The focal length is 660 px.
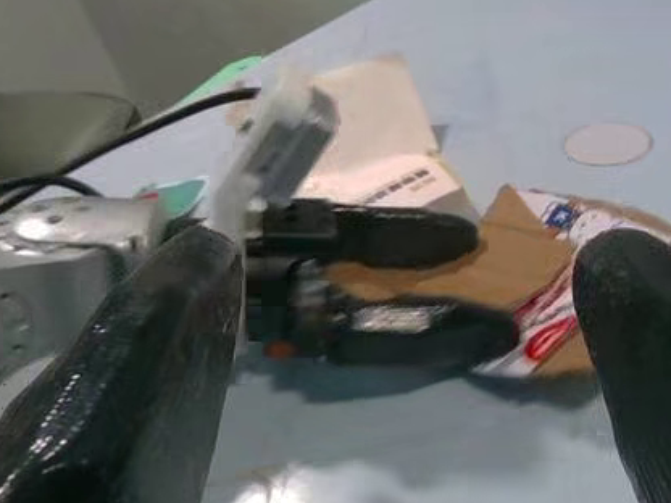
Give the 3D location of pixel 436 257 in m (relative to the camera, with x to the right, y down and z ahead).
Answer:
(0.048, 0.003, 0.316)

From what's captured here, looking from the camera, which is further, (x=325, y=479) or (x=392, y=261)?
(x=392, y=261)

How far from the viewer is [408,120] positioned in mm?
416

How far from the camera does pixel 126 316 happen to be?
7.1cm

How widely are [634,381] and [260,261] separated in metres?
0.204

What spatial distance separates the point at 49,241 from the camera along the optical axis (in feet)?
0.817

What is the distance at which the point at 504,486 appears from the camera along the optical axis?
0.234 metres

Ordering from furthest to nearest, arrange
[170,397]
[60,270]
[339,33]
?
1. [339,33]
2. [60,270]
3. [170,397]

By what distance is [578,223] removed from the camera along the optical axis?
0.305 m

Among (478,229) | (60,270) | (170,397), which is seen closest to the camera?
(170,397)

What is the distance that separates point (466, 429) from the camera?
256 millimetres

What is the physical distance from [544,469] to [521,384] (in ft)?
0.127

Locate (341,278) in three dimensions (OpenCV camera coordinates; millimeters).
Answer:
(2, 13, 320)

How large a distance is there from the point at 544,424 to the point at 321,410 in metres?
0.092

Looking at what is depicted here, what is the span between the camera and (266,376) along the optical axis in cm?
30.6

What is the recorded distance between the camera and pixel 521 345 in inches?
10.11

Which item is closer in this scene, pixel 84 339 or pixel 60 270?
pixel 84 339

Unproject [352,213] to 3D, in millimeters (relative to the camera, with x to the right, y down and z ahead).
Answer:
(7, -18, 316)

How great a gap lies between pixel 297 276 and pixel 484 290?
0.084 metres

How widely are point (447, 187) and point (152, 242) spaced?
0.159 metres

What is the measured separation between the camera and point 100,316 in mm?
72

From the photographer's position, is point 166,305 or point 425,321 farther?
point 425,321

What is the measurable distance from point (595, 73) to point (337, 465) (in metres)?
0.338
